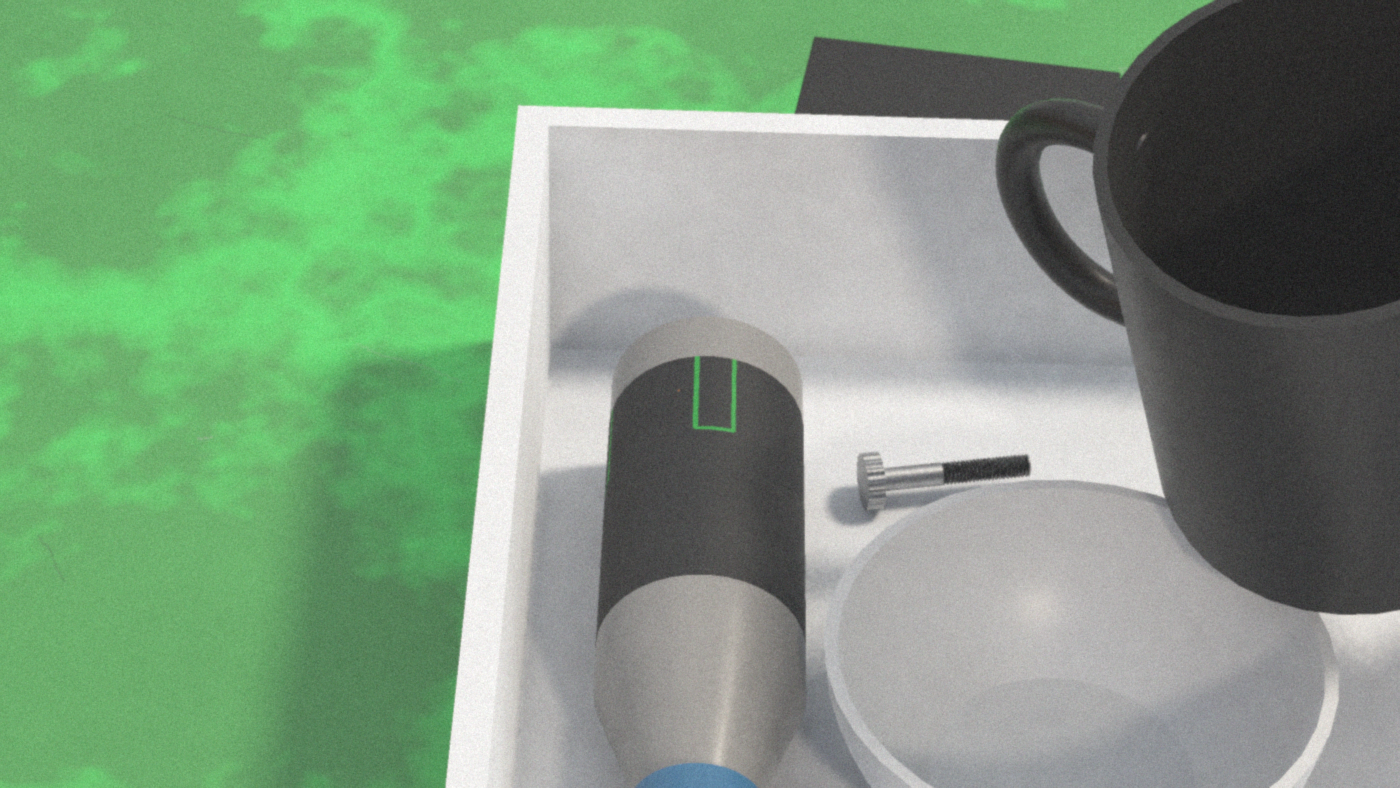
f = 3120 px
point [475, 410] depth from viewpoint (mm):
804
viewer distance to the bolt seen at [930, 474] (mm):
772
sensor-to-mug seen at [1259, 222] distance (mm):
709
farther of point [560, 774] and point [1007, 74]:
point [1007, 74]
